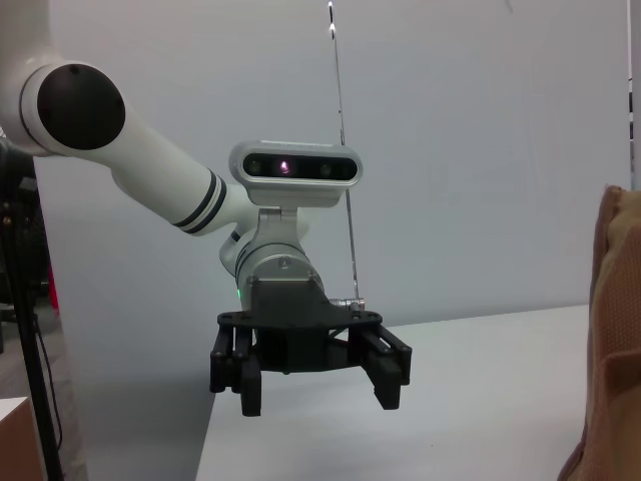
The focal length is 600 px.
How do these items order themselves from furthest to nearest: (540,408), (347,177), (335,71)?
(335,71) → (540,408) → (347,177)

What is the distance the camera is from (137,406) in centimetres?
86.6

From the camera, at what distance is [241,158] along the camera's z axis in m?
0.422

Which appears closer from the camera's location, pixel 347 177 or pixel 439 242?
pixel 347 177

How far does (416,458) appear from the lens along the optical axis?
549 mm

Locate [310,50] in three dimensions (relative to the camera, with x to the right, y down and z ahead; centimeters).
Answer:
(-2.2, -25.3, 80.6)

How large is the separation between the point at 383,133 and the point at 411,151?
0.047 meters

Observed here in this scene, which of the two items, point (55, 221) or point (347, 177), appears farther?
point (55, 221)

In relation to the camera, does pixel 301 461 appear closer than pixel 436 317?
Yes

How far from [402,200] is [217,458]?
16.99 inches

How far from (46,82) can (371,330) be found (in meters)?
0.291

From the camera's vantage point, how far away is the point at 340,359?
1.275 feet

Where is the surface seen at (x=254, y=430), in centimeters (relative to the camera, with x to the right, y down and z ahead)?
(-7.4, 19.3, 62.5)

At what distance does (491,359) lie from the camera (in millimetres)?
739

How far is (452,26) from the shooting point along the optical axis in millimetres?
814

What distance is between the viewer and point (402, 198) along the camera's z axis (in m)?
0.850

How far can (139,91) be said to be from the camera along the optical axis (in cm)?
79.4

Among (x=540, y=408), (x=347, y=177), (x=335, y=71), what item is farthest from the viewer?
(x=335, y=71)

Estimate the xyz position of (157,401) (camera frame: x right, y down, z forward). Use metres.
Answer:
(-0.241, 0.227, 0.868)

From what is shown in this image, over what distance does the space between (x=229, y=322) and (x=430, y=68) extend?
0.560 m

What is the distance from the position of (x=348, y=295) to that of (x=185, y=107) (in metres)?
0.339

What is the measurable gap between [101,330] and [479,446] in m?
0.537

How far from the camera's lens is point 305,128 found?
2.695 feet
